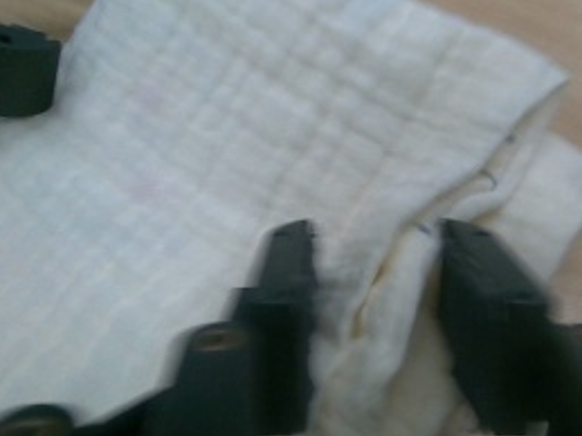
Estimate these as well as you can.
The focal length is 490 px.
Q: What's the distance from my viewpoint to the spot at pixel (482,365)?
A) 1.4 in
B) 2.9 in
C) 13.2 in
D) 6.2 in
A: B
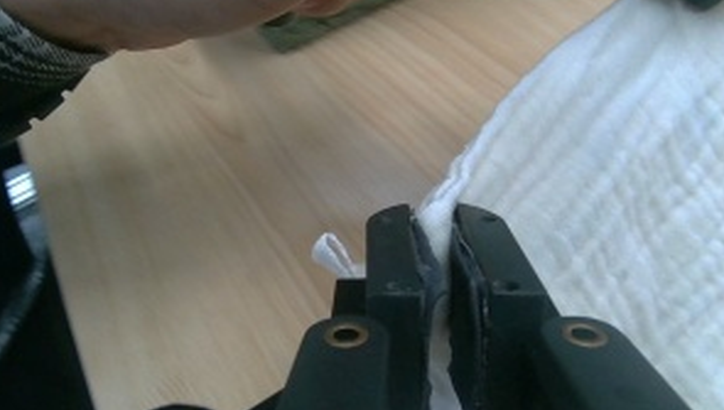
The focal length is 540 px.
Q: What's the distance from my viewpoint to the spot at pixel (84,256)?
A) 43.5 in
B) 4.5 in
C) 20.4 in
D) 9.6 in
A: D
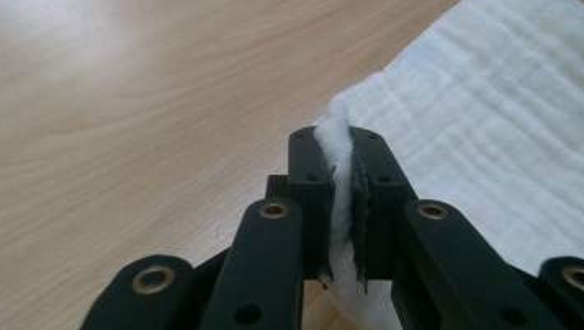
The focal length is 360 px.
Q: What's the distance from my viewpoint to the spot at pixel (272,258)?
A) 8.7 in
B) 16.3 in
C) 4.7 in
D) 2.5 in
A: D
